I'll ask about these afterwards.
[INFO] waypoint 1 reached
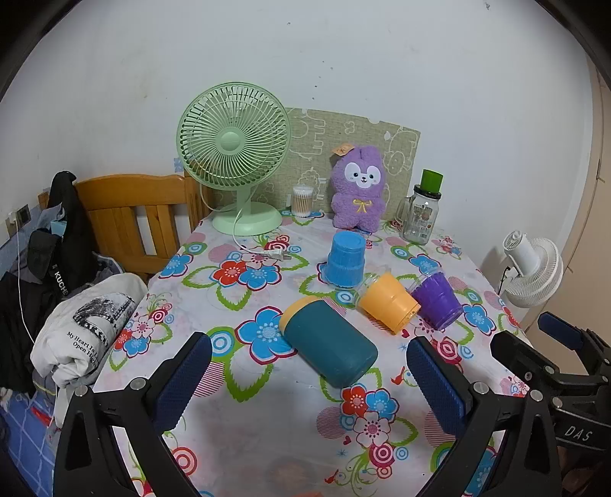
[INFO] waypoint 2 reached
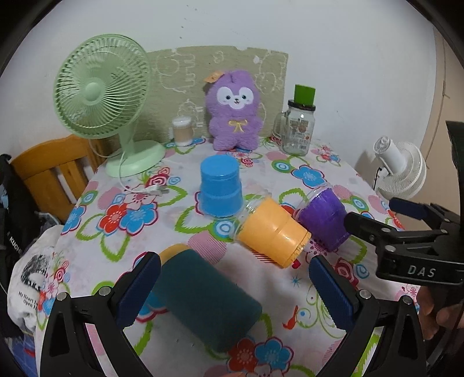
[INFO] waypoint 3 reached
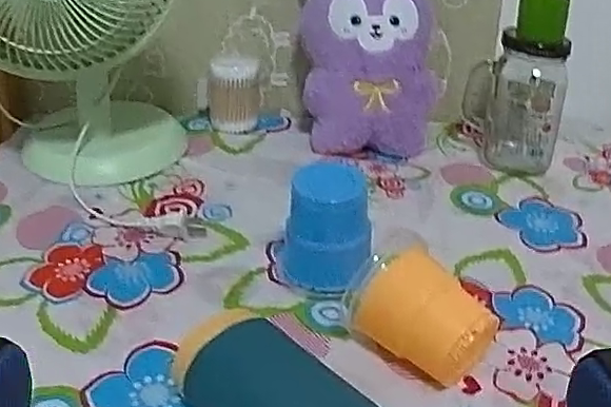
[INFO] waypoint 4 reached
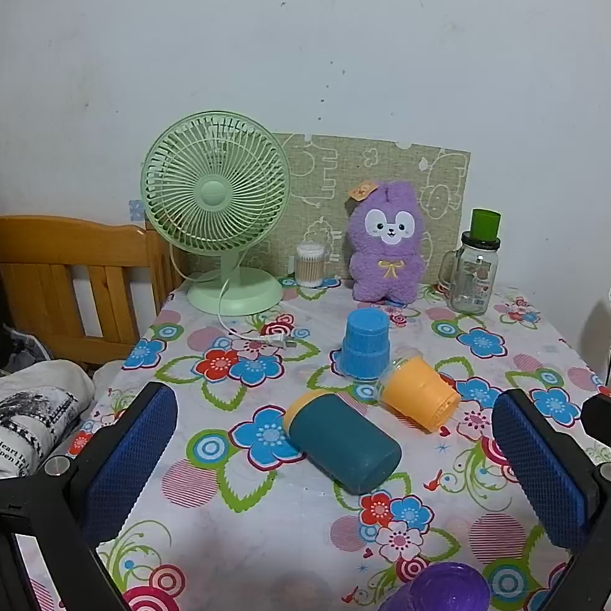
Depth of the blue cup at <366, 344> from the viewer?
About 46.0 cm.

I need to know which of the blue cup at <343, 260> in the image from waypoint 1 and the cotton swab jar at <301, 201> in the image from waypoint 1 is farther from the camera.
The cotton swab jar is farther.

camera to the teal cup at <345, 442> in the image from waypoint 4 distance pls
It's about 32.1 cm away.

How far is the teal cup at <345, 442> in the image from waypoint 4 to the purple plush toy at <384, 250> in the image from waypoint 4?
It comes to 40.5 cm.

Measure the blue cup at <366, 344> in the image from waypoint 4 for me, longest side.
My estimate is 9.4 cm.

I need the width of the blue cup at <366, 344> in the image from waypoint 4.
The blue cup at <366, 344> in the image from waypoint 4: about 6.2 cm.

